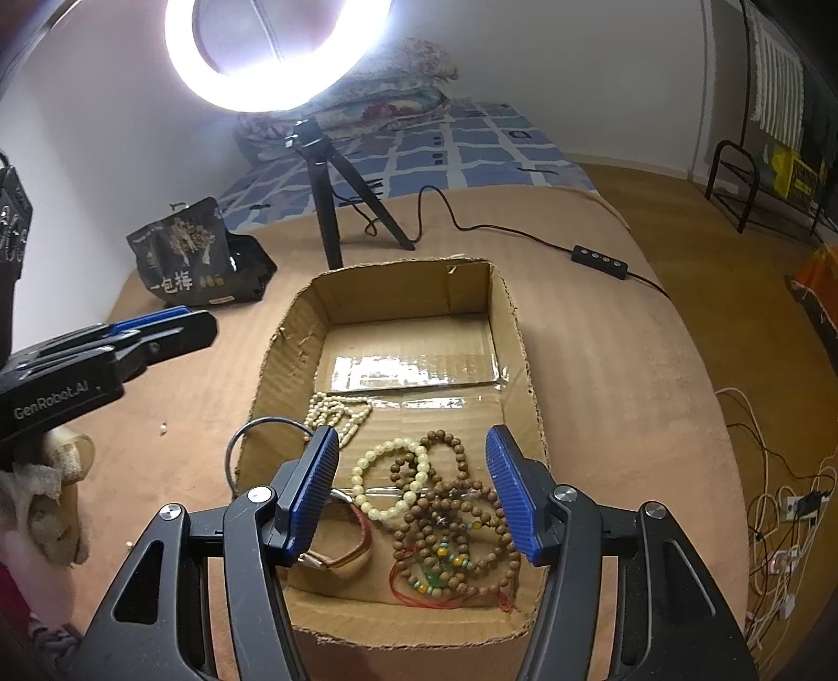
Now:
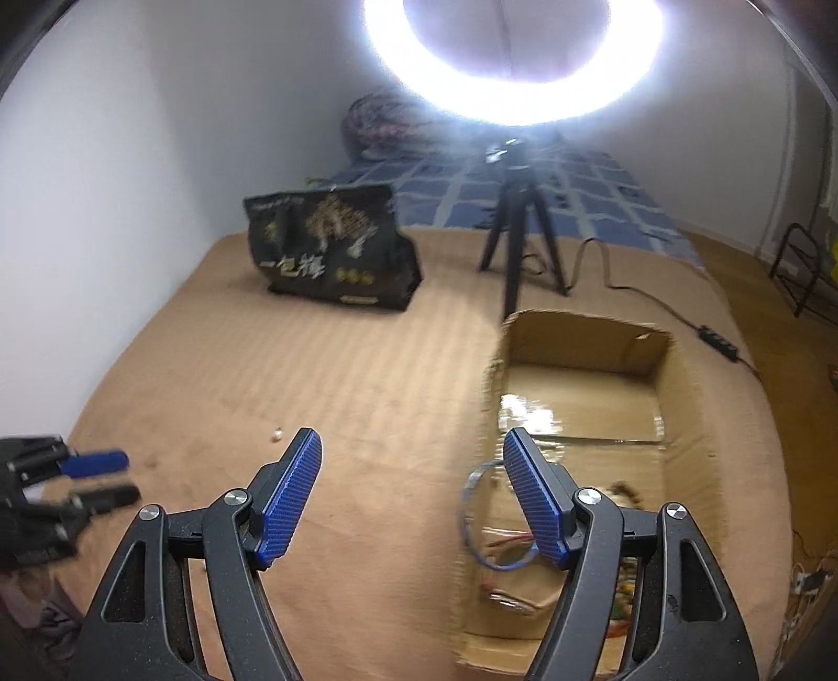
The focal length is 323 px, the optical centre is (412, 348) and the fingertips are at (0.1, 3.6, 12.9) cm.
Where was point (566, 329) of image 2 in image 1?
[370, 282]
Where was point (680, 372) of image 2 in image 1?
[500, 301]
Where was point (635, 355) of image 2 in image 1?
[456, 292]
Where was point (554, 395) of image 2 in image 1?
[371, 350]
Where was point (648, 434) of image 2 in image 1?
[483, 374]
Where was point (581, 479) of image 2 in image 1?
[394, 432]
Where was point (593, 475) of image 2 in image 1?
[408, 427]
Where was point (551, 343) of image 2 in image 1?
[360, 300]
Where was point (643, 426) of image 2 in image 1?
[477, 366]
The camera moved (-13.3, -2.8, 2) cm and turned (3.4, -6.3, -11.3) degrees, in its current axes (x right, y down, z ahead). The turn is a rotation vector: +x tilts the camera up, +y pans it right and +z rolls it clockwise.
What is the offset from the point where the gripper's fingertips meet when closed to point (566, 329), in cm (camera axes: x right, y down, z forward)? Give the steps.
In image 1: (370, 282)
Lens distortion: too large to triangulate
Depth by eye ≈ 26.0 cm
Right of the camera ≈ 13.6 cm
Down from the camera ≈ -1.7 cm
Offset = (right, down, depth) - fingertips = (13.6, -1.7, 26.0) - (0.1, 3.6, 12.9) = (13.5, -5.3, 13.1) cm
Between the fingers? no
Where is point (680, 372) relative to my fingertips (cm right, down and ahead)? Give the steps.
In image 1: (500, 301)
Lens distortion: too large to triangulate
Depth by eye ≈ 20.5 cm
Right of the camera ≈ 23.0 cm
Down from the camera ≈ 2.1 cm
Offset = (right, down, depth) - fingertips = (23.0, 2.1, 20.5) - (0.1, 3.6, 12.9) = (22.9, -1.5, 7.6) cm
Between the fingers? no
